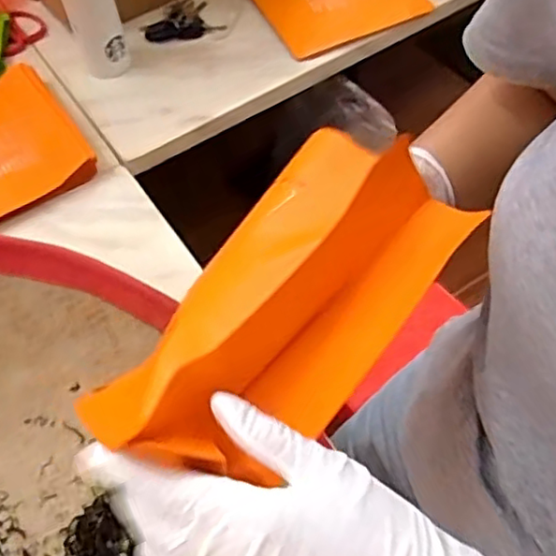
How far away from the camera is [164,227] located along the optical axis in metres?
0.800

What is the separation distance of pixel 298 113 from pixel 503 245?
121.8cm

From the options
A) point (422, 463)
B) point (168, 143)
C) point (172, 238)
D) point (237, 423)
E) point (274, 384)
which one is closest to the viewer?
point (237, 423)

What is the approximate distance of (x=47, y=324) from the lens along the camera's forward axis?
26.69 inches

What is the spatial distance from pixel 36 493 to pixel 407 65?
1634 mm

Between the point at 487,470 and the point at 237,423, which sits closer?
the point at 237,423

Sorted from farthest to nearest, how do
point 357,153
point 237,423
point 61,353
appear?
point 61,353 > point 357,153 > point 237,423

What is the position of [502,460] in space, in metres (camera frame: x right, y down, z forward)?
(0.126, 0.103, 0.351)

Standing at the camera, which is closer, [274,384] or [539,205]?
[539,205]

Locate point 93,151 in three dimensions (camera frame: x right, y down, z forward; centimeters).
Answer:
(-25.3, -17.2, 87.1)

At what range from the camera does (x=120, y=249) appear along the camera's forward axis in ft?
2.584

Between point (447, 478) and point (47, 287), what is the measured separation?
0.453 meters

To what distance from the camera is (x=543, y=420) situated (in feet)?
1.028

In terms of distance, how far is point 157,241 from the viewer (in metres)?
0.790

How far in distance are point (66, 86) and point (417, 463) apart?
0.761 metres

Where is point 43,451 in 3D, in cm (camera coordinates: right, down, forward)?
(-24.2, 17.9, 64.5)

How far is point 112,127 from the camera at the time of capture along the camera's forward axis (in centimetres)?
89.4

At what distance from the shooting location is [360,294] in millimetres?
352

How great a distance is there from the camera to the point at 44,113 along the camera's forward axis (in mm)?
913

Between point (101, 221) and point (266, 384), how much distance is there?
55.9cm

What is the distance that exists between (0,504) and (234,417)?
46.0 centimetres

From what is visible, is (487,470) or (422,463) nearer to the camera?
(487,470)

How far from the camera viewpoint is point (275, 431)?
0.897 feet
